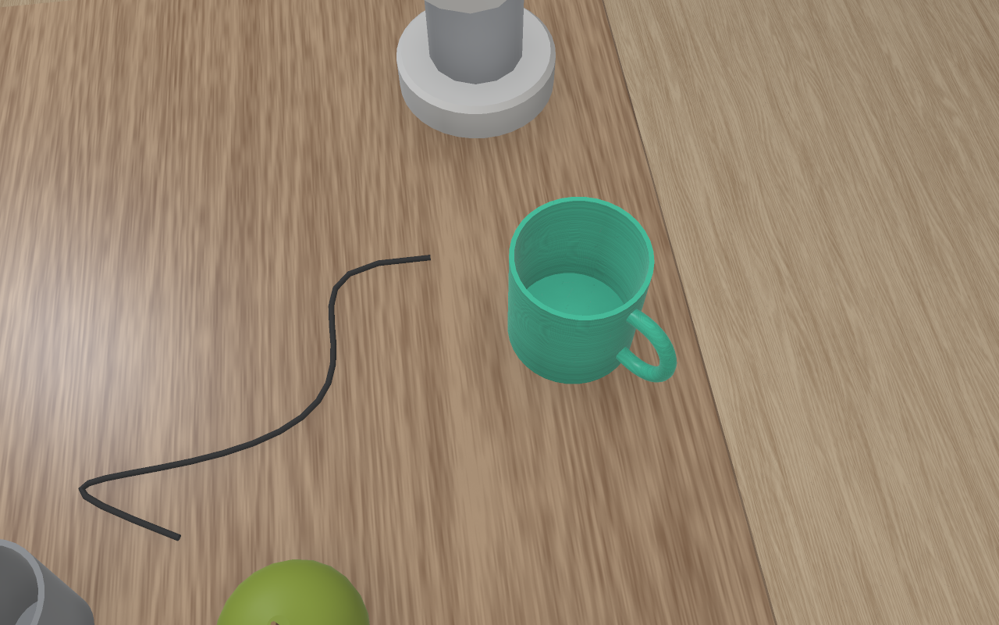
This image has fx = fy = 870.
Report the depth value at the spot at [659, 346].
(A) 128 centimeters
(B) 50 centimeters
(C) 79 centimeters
B

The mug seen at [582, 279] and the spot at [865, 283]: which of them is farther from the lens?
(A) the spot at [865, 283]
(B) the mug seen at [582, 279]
A

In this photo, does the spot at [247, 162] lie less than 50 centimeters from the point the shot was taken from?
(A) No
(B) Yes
A

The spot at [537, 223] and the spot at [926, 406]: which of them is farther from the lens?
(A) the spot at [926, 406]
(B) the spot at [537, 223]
A

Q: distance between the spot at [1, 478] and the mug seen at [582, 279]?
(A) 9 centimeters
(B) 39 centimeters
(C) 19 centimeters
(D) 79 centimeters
B

